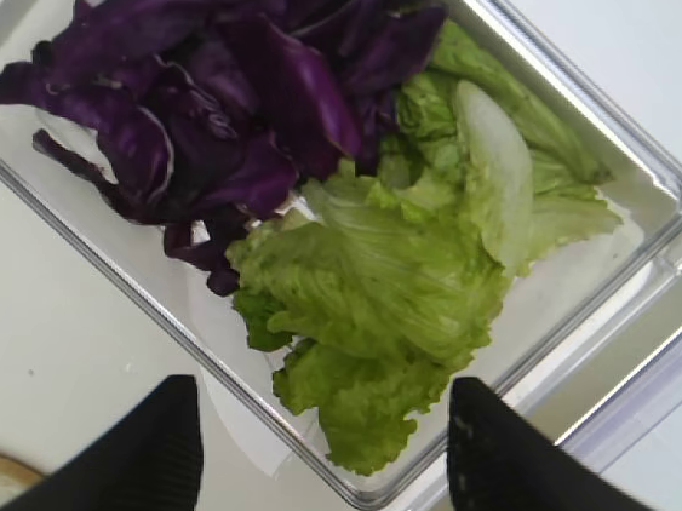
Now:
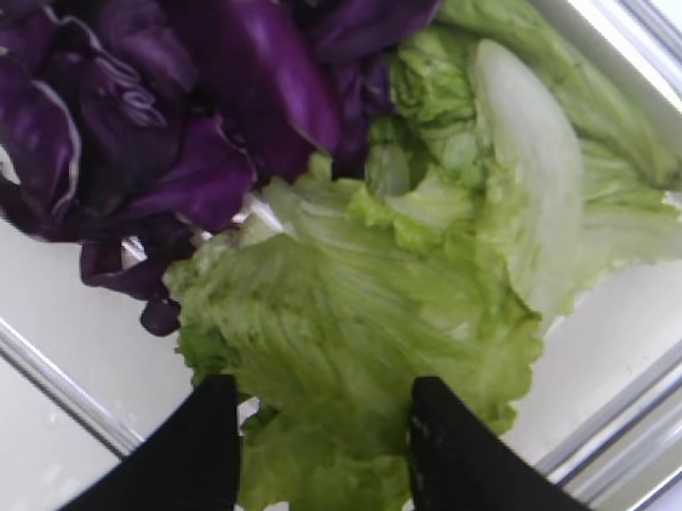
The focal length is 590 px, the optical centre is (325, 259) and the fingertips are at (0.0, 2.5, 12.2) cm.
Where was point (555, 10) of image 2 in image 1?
[509, 60]
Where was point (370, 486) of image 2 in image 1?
[379, 405]
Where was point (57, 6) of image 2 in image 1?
[162, 55]
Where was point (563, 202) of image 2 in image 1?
[519, 192]
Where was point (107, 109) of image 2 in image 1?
[193, 127]
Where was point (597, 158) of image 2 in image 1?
[543, 162]
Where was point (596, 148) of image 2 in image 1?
[542, 155]
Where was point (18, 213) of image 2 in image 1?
[119, 203]
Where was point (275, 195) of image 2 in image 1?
[310, 192]
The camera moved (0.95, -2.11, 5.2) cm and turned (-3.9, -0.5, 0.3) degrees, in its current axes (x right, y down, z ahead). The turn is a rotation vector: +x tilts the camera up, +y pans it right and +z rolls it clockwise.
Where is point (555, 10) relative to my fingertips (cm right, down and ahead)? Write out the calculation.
Same point in image 1: (509, 60)
Lens distortion: small
Corrected for the turn = (509, 60) rotated by (3.9, 0.5, -0.3) degrees = (518, 12)
Shift in x = 518 - 555 = -37 px
Pixels from centre = 518 - 325 = 193 px
Depth = (focal length · move right - pixels from centre · move ahead) / shift = (590 · 0.95 - 193 · 5.2) / (-37) = (560.5 - 1003.6) / (-37) = -443.1 / (-37) = 12.0 cm
Right of the camera = (x - centre x) · depth / focal length = (555 - 325) · 12.0 / 590 = 4.7 cm
Down from the camera = (y - centre y) · depth / focal length = (10 - 259) · 12.0 / 590 = -5.1 cm
Offset = (right, down, depth) - fingertips = (4.7, -5.1, 12.0) - (0.0, 2.5, 12.2) = (4.7, -7.6, -0.2) cm
Would closing now pinch that exact spot? no
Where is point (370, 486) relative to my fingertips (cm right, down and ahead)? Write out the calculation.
Same point in image 1: (379, 405)
Lens distortion: small
Corrected for the turn = (379, 405) rotated by (3.9, 0.5, -0.3) degrees = (384, 363)
Shift in y = 363 - 486 = -123 px
Pixels from centre = 363 - 259 = 104 px
Depth = (focal length · move down - pixels from centre · move ahead) / shift = (590 · (-2.11) - 104 · 5.2) / (-123) = (-1244.9 - 540.8) / (-123) = -1785.7 / (-123) = 14.5 cm
Right of the camera = (x - centre x) · depth / focal length = (370 - 325) · 14.5 / 590 = 1.1 cm
Down from the camera = (y - centre y) · depth / focal length = (486 - 259) · 14.5 / 590 = 5.6 cm
Offset = (right, down, depth) - fingertips = (1.1, 5.6, 14.5) - (0.0, 2.5, 12.2) = (1.1, 3.1, 2.3) cm
Would closing now pinch that exact spot? no
